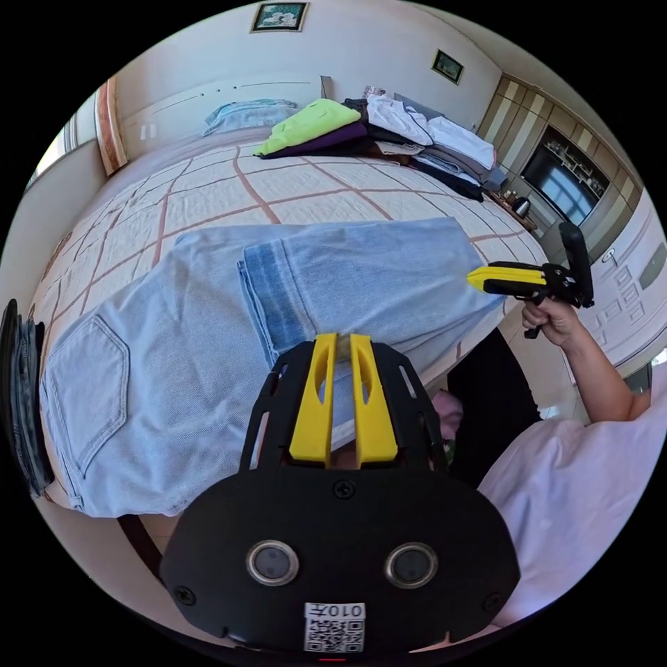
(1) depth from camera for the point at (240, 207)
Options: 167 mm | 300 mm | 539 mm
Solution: 300 mm
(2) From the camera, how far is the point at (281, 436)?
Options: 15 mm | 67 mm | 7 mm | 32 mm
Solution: 67 mm
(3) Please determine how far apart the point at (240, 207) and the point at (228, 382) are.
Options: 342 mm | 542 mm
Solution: 342 mm
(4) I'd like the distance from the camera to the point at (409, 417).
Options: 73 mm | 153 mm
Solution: 73 mm
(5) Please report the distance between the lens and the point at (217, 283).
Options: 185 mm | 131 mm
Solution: 185 mm
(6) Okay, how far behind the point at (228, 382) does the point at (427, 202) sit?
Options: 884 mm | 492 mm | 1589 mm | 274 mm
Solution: 274 mm
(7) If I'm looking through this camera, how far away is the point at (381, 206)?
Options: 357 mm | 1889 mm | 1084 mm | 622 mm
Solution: 357 mm
